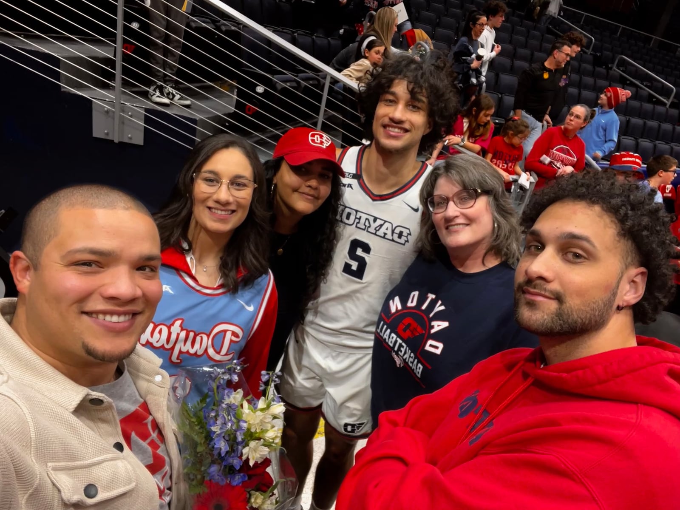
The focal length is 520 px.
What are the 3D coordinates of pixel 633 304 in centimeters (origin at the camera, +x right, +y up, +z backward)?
(64, -11, -114)

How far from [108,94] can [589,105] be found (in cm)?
931

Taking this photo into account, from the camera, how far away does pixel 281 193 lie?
2.08 metres

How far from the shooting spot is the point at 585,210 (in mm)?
1139

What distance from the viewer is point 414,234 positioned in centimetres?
212

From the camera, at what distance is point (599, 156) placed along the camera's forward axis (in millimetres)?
6539

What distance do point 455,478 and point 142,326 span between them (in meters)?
0.73

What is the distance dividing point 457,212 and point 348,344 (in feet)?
2.64

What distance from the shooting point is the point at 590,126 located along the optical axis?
21.5 feet

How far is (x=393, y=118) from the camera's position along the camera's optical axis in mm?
2154

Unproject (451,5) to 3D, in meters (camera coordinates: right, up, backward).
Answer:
(2.31, 5.14, -10.71)

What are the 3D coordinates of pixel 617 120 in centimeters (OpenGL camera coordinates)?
(352, 170, -659)

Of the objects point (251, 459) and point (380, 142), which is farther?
point (380, 142)

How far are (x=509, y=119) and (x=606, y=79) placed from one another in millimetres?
8007

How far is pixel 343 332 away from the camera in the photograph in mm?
2250

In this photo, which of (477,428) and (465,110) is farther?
(465,110)

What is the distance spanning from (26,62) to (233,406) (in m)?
3.00

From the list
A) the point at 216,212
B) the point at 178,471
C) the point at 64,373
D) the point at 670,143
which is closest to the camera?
the point at 64,373

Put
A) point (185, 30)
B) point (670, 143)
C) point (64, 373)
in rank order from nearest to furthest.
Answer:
point (64, 373), point (185, 30), point (670, 143)

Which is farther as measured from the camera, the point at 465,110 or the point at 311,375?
the point at 465,110

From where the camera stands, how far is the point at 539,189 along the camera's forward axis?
1.42 meters

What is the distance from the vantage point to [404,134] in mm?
2137

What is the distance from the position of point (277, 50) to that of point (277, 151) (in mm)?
4294
